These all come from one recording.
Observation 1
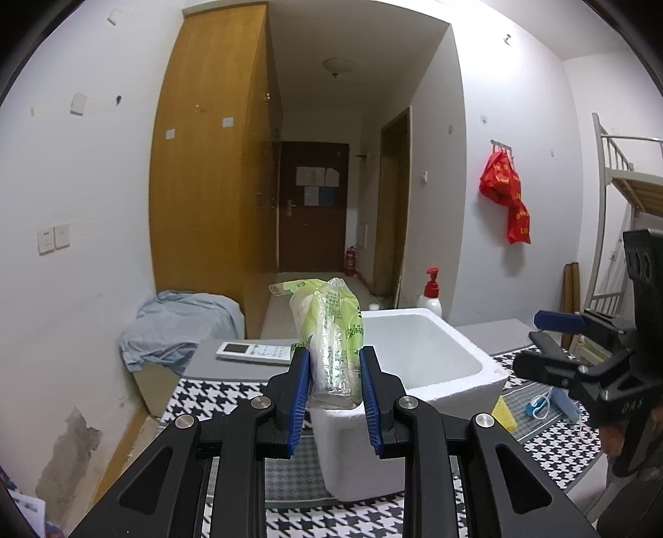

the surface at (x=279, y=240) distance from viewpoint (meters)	3.8
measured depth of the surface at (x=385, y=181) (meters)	2.7
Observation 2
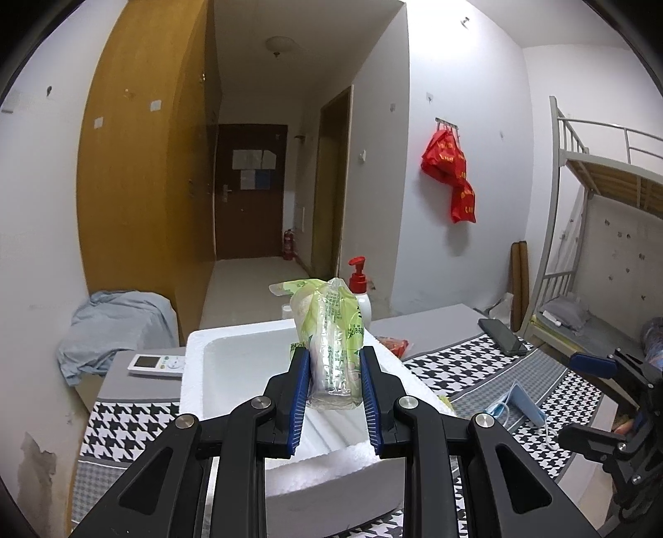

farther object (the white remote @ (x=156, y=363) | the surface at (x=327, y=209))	surface at (x=327, y=209)
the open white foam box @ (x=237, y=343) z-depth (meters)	0.2
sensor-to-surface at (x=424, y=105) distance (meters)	1.2
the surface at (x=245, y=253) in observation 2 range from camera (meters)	3.7
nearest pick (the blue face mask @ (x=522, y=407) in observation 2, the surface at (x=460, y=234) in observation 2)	blue face mask @ (x=522, y=407) in observation 2
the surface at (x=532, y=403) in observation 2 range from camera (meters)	0.3
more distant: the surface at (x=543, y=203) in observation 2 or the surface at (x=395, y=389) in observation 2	surface at (x=543, y=203) in observation 2
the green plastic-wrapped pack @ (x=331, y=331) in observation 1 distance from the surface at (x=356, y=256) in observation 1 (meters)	3.8
